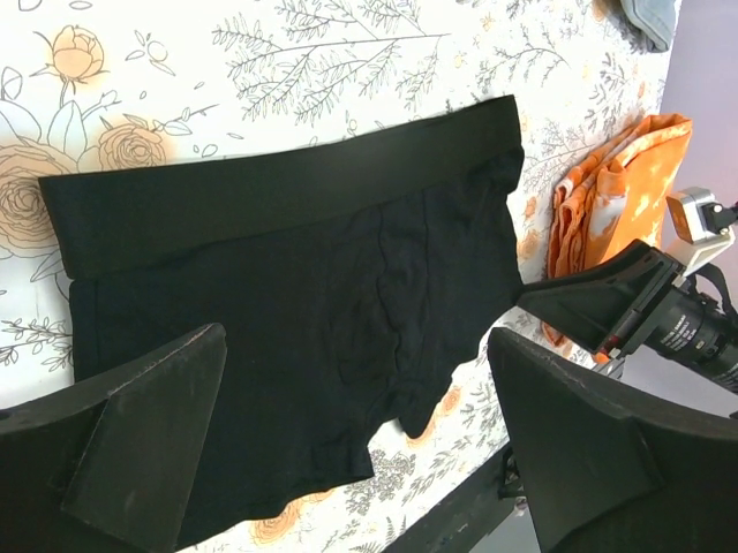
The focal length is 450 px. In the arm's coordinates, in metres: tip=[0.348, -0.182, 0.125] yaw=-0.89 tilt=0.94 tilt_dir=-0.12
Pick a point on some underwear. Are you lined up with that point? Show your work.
Underwear: pixel (300, 265)
Going straight down, the gripper lands at: (218, 278)
Offset right in the picture ≈ 0.049 m
Offset up in the picture ≈ -0.002 m
Picture right, in the arm's axes = (cos(yaw), sin(yaw)) = (cos(-0.89), sin(-0.89)) = (0.629, -0.777)
Picture up, in the arm's axes = (-sin(yaw), cos(yaw)) = (0.777, 0.629)
Move = offset right × picture right + offset up × picture up = 0.049 × (0.629, -0.777) + (-0.002) × (0.777, 0.629) = (0.029, -0.039) m
Goal = tip + move = (0.348, -0.182) + (0.029, -0.039) = (0.377, -0.221) m
Distance to move = √(0.029² + (-0.039)²) = 0.049 m
Lined up (within 0.02 m)? 0.049 ≥ 0.02, so no
